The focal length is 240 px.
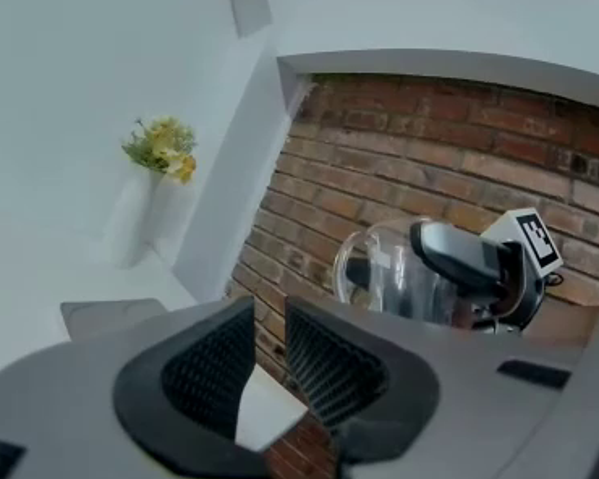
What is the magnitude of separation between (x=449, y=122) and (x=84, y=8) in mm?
848

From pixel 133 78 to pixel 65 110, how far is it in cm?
17.6

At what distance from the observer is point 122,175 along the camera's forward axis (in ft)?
1.610

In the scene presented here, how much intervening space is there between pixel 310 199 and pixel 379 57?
0.383 m

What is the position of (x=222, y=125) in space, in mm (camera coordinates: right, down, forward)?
(-193, -285, 547)

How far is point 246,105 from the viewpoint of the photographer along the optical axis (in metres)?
0.551

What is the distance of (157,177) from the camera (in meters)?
0.446

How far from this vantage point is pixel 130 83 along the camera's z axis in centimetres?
40.8

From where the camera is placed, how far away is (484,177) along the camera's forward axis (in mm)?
432

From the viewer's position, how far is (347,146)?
0.589 meters

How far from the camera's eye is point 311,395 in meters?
0.105

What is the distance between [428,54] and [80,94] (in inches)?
29.22

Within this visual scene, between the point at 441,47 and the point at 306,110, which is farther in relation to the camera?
the point at 306,110

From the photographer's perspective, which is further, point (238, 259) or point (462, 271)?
point (238, 259)

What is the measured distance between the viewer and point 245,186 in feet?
2.164

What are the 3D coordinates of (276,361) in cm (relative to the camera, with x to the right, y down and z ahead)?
(-5.5, 32.0, 62.6)

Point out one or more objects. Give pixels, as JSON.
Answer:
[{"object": "cup", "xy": [384, 271]}]

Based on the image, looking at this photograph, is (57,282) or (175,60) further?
(175,60)
